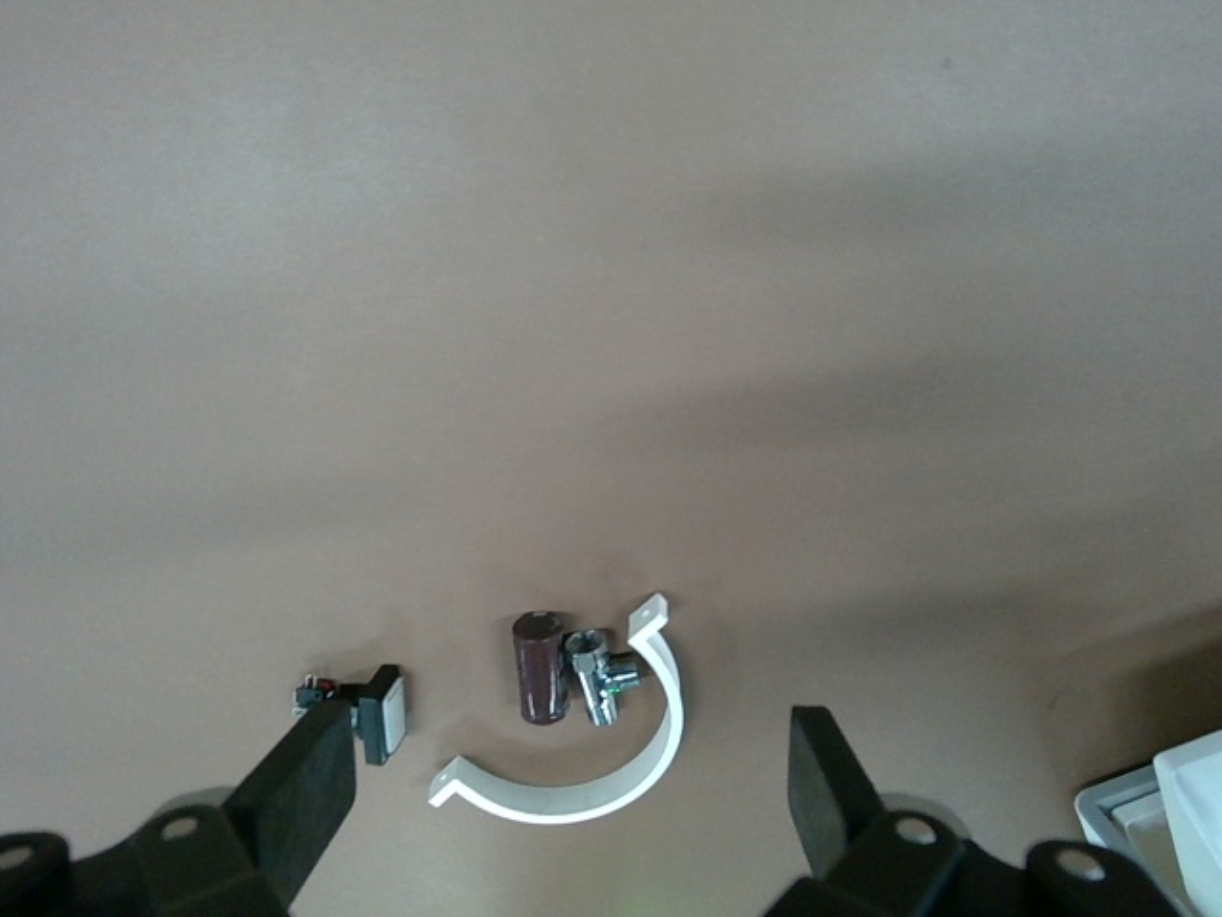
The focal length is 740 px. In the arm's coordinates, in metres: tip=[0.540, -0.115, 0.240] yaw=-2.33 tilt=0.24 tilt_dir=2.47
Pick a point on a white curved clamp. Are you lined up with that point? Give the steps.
White curved clamp: at (503, 797)
Spot straight below the gripper: (586, 433)
Offset right in the picture ~ -0.061 m
Offset up in the picture ~ -0.239 m
Picture right, in the arm's axes = (cos(yaw), sin(yaw)) = (cos(-2.33), sin(-2.33)) = (-0.688, -0.725)
Picture up, in the arm's axes = (-sin(yaw), cos(yaw)) = (0.725, -0.688)
Move = offset right * picture right + offset up * picture up = -0.061 * (-0.688, -0.725) + (-0.239) * (0.725, -0.688) = (-0.131, 0.209) m
Target = tip + move = (0.540, -0.115) + (-0.131, 0.209) = (0.409, 0.094) m
Length of the move = sqrt((-0.131)**2 + 0.209**2) = 0.247 m
Lined up (within 0.02 m)? 0.247 >= 0.02, so no
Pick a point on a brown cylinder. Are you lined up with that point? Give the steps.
Brown cylinder: at (541, 629)
Spot straight below the gripper: (586, 433)
Offset right in the picture ~ -0.030 m
Offset up in the picture ~ -0.112 m
Picture right, in the arm's axes = (cos(yaw), sin(yaw)) = (cos(-2.33), sin(-2.33)) = (-0.688, -0.725)
Picture up, in the arm's axes = (-sin(yaw), cos(yaw)) = (0.725, -0.688)
Move = offset right * picture right + offset up * picture up = -0.030 * (-0.688, -0.725) + (-0.112) * (0.725, -0.688) = (-0.061, 0.099) m
Target = tip + move = (0.540, -0.115) + (-0.061, 0.099) = (0.479, -0.016) m
Length of the move = sqrt((-0.061)**2 + 0.099**2) = 0.116 m
Lined up (within 0.02 m)? 0.116 >= 0.02, so no
